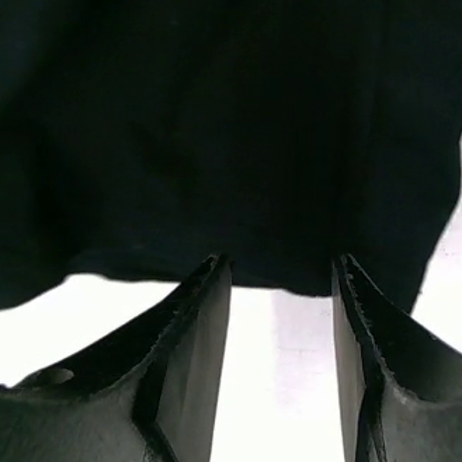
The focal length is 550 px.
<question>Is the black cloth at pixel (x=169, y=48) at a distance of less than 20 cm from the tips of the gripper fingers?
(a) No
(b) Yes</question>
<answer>b</answer>
